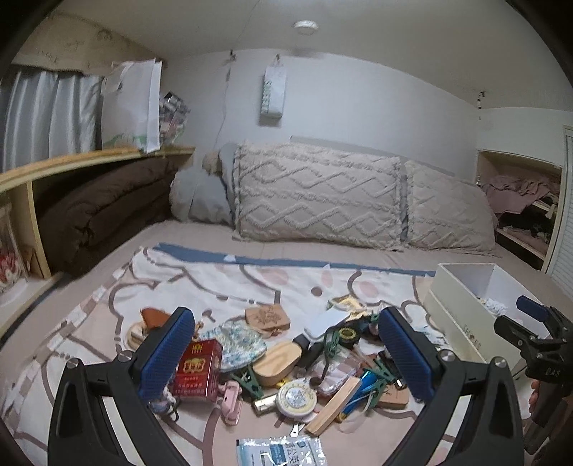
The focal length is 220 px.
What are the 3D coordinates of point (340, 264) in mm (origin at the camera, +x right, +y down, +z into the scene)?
(153, 51, 592)

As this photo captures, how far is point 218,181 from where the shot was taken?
83.8 cm

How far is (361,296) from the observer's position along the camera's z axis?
467 millimetres

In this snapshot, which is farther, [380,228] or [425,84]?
[425,84]

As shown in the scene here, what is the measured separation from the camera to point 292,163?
0.763 meters

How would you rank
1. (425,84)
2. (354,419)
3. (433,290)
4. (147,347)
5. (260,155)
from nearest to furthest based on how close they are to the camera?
(147,347) → (354,419) → (433,290) → (260,155) → (425,84)

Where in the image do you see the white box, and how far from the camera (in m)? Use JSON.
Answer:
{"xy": [462, 315], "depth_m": 0.310}

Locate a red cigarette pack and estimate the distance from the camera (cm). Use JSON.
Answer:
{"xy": [199, 373], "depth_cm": 22.2}

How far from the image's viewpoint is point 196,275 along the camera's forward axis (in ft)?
1.588

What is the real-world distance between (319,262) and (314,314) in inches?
7.85

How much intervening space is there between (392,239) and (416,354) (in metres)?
0.852

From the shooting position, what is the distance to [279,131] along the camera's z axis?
43.81 inches

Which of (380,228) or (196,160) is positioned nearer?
(380,228)

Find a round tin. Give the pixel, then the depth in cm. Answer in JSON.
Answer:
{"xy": [296, 396], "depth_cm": 23.1}

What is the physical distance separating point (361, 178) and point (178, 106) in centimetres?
83.9

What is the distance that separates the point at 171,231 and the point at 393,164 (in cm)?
92.9

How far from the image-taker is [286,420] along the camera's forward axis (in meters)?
0.216

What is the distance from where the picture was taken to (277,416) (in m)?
0.221

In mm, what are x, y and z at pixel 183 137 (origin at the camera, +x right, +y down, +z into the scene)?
(-612, -654, 1117)

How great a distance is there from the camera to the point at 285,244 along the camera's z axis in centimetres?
78.1

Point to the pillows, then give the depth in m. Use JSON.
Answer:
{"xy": [319, 195], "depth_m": 0.770}
